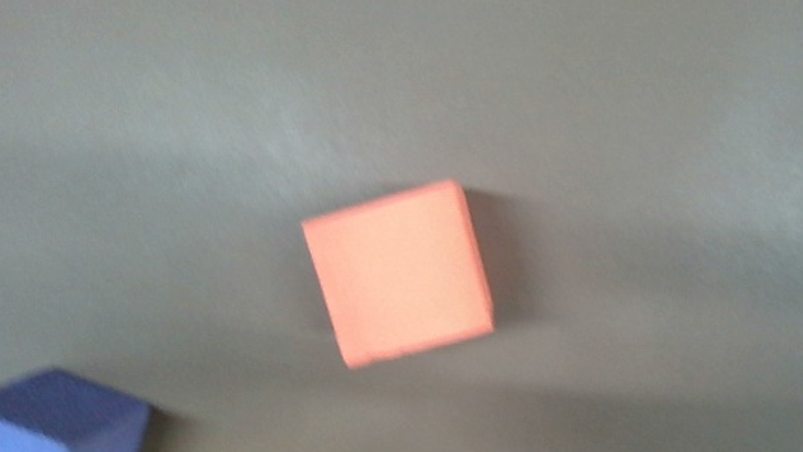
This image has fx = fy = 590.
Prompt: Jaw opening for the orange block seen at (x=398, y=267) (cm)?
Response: Approx. 6.4 cm.

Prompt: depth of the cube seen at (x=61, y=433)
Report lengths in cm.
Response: Approx. 26.1 cm.

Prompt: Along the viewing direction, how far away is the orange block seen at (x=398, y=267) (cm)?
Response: Approx. 22.9 cm.

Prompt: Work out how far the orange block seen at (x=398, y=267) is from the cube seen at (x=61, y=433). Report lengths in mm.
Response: Approx. 175 mm.

